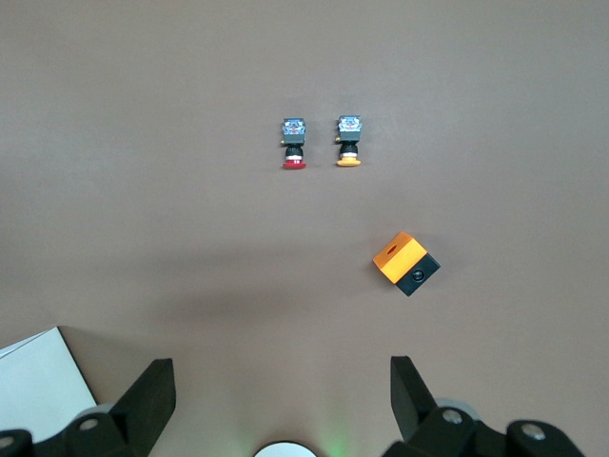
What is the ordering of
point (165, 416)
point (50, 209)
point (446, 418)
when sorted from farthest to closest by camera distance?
point (50, 209)
point (165, 416)
point (446, 418)

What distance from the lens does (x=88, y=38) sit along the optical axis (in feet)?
1.954

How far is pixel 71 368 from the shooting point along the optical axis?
661 millimetres

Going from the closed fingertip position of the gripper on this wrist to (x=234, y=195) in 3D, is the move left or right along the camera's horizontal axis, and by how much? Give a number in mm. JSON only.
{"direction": "left", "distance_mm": 113}

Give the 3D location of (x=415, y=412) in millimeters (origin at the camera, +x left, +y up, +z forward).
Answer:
(-34, -57, 115)

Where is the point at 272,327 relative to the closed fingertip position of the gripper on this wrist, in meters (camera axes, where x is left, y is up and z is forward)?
(0.051, -0.118, 0.504)

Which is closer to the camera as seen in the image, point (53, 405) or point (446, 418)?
point (446, 418)

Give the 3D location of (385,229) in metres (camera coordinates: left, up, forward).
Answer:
(-0.136, 0.000, 0.637)

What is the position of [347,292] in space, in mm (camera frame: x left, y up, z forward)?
(-73, -112, 656)

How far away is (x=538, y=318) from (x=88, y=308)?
0.815 metres

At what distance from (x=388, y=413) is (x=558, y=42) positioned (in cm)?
70.3

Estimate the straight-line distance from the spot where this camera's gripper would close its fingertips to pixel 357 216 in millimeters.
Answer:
488

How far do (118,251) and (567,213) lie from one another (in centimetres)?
78.6

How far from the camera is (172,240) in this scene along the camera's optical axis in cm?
64.5

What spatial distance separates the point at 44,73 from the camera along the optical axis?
0.605 m

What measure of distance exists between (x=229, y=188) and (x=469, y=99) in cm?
42.6

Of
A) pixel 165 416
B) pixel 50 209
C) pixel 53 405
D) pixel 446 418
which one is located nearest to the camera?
pixel 446 418

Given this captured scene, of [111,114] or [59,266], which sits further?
[59,266]

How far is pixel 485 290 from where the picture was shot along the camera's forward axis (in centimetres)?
65.2

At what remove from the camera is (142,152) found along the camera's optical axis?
623mm

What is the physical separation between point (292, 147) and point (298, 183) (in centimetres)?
6.3

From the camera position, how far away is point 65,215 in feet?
2.099

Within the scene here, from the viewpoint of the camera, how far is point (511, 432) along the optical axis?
98 millimetres

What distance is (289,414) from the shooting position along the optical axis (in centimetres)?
69.4

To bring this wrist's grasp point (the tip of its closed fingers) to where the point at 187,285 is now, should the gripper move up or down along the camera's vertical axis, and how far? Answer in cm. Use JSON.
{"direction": "down", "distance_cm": 3.9}

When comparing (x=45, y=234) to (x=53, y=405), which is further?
(x=45, y=234)

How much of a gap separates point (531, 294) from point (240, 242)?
20.69 inches
